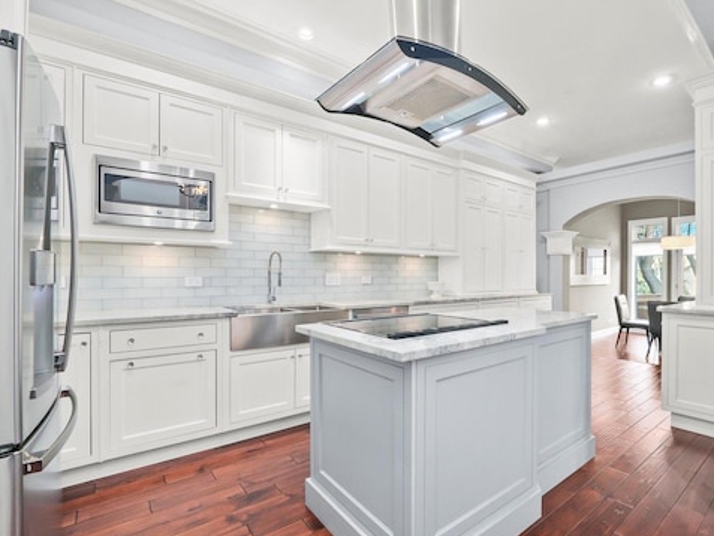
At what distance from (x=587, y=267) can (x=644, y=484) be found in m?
6.74

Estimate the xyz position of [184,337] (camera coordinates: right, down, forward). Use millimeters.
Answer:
(-1117, 459, 2771)

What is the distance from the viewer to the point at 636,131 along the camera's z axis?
472 centimetres

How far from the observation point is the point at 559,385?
2272 millimetres

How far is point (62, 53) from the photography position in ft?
8.57

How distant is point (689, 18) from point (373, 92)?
8.42 feet

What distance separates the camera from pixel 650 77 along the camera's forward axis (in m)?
3.50

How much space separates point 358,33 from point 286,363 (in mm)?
2631

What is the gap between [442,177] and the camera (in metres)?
4.71

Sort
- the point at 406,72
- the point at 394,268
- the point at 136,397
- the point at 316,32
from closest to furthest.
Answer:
the point at 406,72
the point at 136,397
the point at 316,32
the point at 394,268

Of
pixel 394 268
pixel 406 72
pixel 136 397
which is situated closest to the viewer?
pixel 406 72

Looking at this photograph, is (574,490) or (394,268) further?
(394,268)

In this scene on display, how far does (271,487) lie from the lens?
2356 mm

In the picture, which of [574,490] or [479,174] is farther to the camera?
[479,174]

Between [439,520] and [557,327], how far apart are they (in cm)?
126

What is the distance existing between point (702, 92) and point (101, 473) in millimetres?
5054

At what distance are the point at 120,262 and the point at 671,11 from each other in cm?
436

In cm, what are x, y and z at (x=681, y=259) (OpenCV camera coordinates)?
(689, -18, 765)

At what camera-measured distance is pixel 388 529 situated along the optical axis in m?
1.57

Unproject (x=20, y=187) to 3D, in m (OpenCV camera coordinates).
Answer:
(-0.86, -0.21, 1.13)

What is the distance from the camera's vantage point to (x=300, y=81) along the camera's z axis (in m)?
3.71

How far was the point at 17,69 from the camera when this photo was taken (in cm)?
112

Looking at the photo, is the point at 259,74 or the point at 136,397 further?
the point at 259,74
